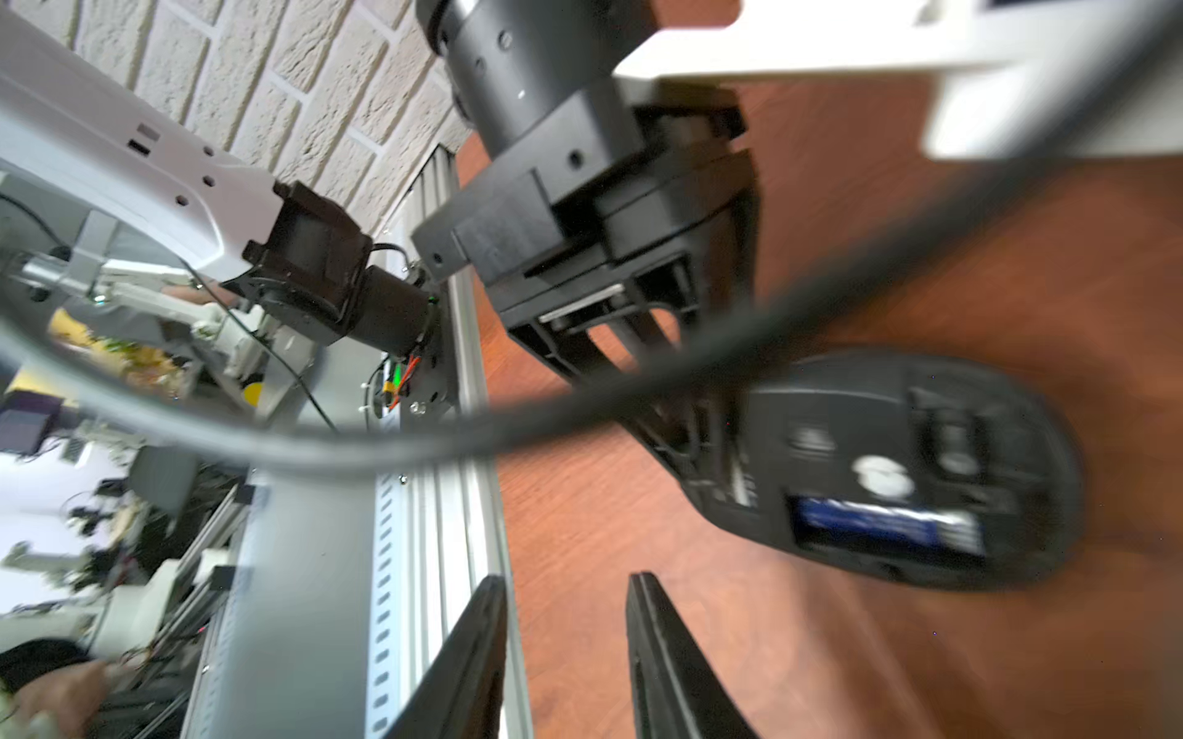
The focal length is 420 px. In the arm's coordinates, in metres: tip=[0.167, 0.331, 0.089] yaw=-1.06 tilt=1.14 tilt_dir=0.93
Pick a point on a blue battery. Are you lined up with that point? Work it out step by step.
Blue battery: pixel (938, 529)
Going straight down, the gripper lands at: (725, 609)
Offset right in the picture ≈ 0.067 m
Offset up in the picture ≈ 0.014 m
Picture right, in the arm's axes = (cos(yaw), sin(yaw)) = (cos(-1.06), sin(-1.06)) = (0.489, -0.872)
Picture up, in the arm's axes = (-sin(yaw), cos(yaw)) = (0.872, 0.489)
Move = offset right × picture right + offset up × picture up = 0.067 × (0.489, -0.872) + 0.014 × (0.872, 0.489) = (0.045, -0.052) m
New position = tip + move = (0.167, 0.331) + (0.045, -0.052) = (0.212, 0.279) m
Length of the move = √(0.045² + (-0.052)²) = 0.069 m
Lined up (within 0.02 m)? 0.069 ≥ 0.02, so no
